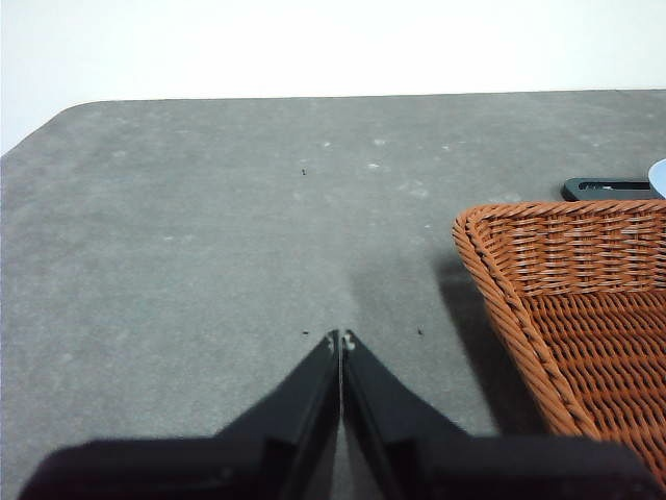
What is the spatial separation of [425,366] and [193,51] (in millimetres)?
593

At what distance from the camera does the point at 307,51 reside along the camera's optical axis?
2.285 ft

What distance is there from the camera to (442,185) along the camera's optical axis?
47.8 cm

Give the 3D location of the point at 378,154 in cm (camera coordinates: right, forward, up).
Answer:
(4.3, 54.5, 11.1)

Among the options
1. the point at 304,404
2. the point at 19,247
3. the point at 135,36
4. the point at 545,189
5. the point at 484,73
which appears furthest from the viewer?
the point at 484,73

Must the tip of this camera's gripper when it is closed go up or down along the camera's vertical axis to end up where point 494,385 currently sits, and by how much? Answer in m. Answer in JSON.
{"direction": "down", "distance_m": 0.049}

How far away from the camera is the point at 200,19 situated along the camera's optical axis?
657 mm

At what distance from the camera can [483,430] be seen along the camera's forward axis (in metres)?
0.243

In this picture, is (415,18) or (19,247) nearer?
(19,247)

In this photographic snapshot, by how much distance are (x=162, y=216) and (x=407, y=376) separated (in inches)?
10.60

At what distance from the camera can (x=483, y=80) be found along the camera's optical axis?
29.49 inches

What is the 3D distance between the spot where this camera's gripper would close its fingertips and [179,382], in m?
0.171

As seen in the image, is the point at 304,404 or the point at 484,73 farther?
the point at 484,73

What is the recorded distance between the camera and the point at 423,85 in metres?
0.743

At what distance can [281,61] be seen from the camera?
70.0cm

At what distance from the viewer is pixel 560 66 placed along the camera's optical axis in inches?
29.49

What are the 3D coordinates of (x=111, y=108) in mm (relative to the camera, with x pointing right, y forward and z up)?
(-326, 677, 202)

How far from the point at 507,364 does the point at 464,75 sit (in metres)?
0.581

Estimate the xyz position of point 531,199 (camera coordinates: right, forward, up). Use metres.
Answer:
(0.183, 0.456, 0.049)

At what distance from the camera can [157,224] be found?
0.411 m

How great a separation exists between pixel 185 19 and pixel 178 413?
585 mm

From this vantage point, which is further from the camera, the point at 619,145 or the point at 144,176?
the point at 619,145

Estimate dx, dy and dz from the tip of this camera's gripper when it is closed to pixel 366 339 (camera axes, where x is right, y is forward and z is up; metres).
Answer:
(0.016, 0.165, -0.029)

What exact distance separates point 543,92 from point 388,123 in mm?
299

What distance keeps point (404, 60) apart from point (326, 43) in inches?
4.77

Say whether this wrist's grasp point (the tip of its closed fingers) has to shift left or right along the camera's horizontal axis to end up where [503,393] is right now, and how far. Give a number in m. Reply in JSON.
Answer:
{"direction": "right", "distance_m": 0.090}

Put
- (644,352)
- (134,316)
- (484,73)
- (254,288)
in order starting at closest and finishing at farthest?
1. (644,352)
2. (134,316)
3. (254,288)
4. (484,73)
